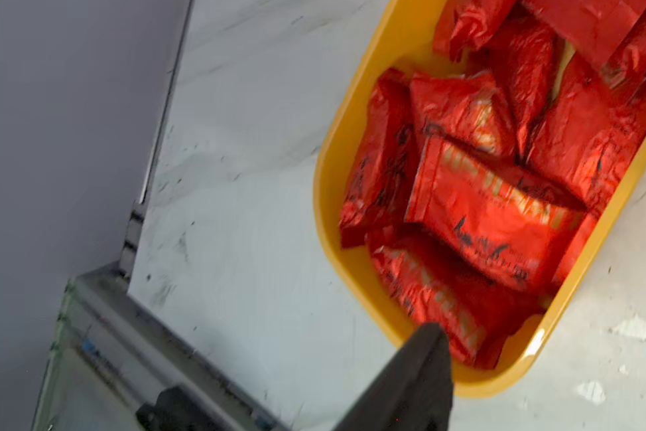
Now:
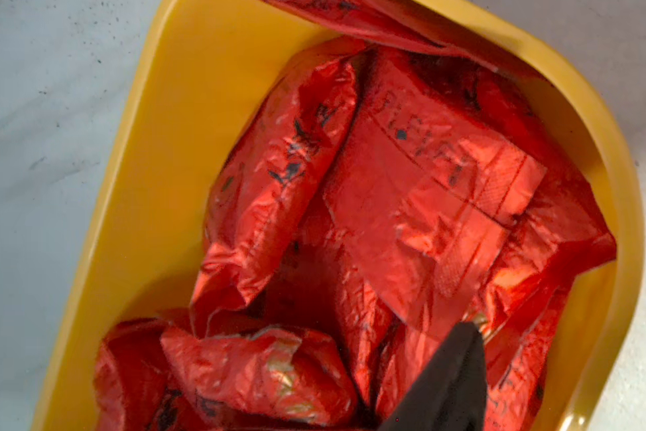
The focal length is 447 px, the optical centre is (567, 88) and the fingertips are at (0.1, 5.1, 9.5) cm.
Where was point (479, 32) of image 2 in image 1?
out of view
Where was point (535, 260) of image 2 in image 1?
out of view
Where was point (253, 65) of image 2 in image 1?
out of view
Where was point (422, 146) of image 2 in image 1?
out of view
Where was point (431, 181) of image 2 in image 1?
out of view
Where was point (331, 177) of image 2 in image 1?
out of view
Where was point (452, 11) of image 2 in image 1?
out of view
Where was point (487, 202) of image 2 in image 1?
out of view
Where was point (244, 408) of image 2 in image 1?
[454, 132]
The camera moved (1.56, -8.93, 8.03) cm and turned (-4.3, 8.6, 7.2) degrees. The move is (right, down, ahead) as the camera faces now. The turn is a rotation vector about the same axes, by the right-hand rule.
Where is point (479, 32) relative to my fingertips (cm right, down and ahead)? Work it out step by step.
Match in image 1: out of view, so can't triangulate
Depth by eye ≈ 10.8 cm
Right of the camera = (x - centre x) × depth / focal length = (479 - 567) × 10.8 / 447 = -2.1 cm
Down from the camera = (y - centre y) × depth / focal length = (32 - 88) × 10.8 / 447 = -1.4 cm
From the fingertips = (right, down, depth) - fingertips = (-2.1, -1.4, 10.8) - (0.1, 5.1, 9.5) = (-2.2, -6.5, 1.3) cm
Between the fingers? no
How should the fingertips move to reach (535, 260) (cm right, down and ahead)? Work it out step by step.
Match in image 1: out of view, so can't triangulate
Depth by eye ≈ 12.9 cm
Right of the camera ≈ -0.9 cm
Down from the camera ≈ 4.6 cm
From the fingertips = (right, down, depth) - fingertips = (-0.9, 4.6, 12.9) - (0.1, 5.1, 9.5) = (-1.0, -0.5, 3.4) cm
Between the fingers? no
